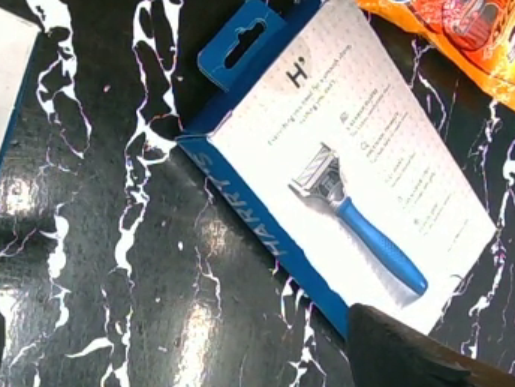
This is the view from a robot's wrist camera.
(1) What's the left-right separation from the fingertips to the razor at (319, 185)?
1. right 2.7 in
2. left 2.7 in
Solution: 1
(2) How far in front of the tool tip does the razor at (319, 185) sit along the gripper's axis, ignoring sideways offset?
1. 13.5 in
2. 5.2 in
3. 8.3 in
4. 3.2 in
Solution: 2
